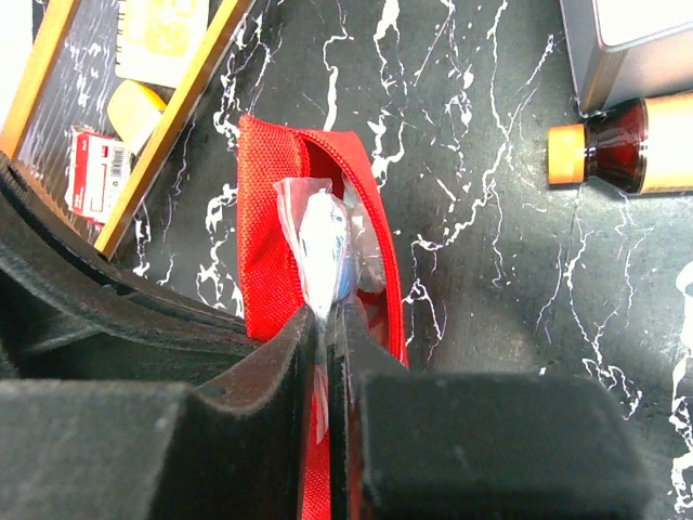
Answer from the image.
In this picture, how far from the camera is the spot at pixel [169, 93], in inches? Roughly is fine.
approximately 13 inches
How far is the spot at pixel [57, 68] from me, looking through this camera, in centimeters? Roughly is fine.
approximately 40 centimeters
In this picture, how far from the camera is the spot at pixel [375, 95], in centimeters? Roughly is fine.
approximately 28 centimeters
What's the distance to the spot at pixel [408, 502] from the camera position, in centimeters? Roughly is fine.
approximately 3 centimeters
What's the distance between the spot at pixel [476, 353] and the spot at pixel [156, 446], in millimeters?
approximately 259 millimeters
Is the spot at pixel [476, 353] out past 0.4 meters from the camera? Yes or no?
no
